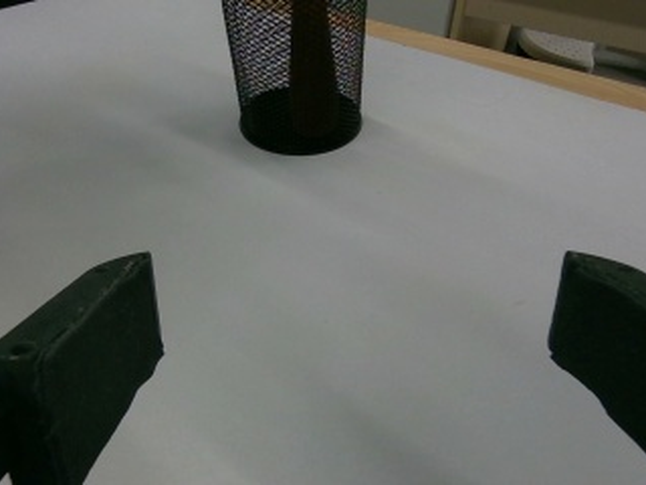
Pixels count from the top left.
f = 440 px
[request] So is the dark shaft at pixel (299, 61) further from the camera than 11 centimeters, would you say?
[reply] yes
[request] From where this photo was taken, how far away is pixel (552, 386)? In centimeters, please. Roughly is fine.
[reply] 17
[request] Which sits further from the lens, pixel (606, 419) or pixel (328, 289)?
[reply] pixel (328, 289)
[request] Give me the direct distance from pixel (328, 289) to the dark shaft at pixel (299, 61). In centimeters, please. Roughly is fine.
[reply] 13
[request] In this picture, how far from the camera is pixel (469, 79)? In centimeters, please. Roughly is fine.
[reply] 35
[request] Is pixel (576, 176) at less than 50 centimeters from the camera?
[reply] yes
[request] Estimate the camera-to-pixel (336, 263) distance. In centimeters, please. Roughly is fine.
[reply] 21
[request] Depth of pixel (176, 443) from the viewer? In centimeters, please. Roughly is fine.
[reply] 15
